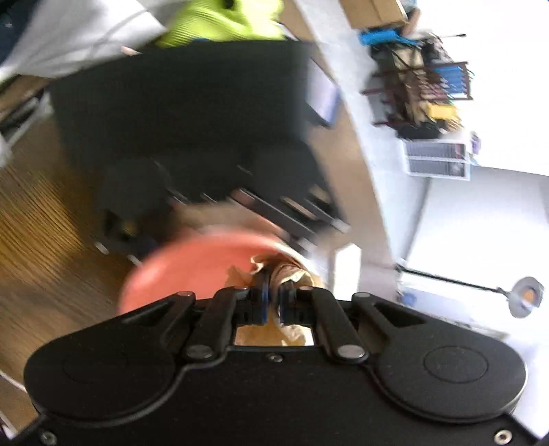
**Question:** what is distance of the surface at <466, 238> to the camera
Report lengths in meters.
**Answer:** 2.87 meters

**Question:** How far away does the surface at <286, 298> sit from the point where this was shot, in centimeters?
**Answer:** 11 centimeters

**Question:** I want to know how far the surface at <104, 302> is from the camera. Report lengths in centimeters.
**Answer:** 23 centimeters

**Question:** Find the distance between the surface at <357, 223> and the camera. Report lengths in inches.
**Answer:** 24 inches

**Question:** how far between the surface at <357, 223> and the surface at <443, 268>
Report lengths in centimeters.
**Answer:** 303 centimeters

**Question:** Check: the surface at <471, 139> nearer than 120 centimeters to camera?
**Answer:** no

